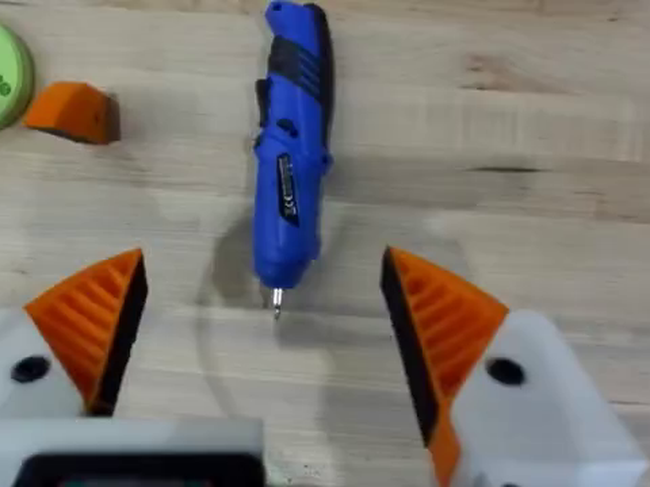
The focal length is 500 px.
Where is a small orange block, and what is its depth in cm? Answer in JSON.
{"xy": [69, 110], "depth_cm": 32.0}
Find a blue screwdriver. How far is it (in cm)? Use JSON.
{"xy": [295, 88], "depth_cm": 34.1}
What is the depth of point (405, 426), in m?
0.39
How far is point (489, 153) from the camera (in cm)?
37.2
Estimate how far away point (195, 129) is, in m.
0.39
